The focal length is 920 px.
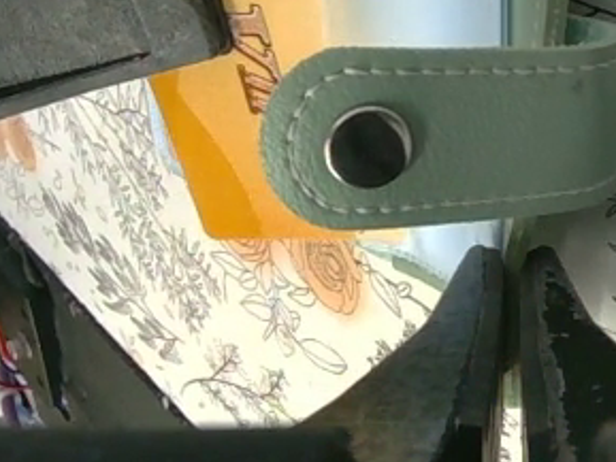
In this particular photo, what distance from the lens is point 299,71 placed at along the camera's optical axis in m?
0.10

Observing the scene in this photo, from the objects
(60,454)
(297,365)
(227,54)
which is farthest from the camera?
(297,365)

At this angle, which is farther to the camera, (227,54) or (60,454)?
(227,54)

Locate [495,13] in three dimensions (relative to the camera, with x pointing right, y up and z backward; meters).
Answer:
(0.026, 0.031, -0.126)

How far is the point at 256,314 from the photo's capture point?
0.875 ft

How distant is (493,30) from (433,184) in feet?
0.11

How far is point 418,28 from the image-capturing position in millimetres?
147

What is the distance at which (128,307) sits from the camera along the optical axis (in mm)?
358

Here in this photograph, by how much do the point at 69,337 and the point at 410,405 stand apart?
37.6 centimetres

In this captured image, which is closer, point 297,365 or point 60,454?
point 60,454

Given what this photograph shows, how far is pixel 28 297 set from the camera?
44.4cm

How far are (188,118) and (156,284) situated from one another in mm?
131

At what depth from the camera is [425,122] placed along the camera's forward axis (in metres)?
0.10

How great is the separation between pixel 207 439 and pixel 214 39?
0.507 feet

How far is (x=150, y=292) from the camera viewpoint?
1.097 feet

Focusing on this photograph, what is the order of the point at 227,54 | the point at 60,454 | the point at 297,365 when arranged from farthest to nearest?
the point at 297,365 → the point at 227,54 → the point at 60,454

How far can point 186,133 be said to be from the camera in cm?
20.6

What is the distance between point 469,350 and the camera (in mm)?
98

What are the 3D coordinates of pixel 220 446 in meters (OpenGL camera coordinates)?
(-0.003, -0.008, -0.036)

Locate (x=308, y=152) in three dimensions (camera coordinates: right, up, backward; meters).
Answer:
(0.000, 0.009, -0.104)

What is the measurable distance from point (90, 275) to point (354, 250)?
196 millimetres
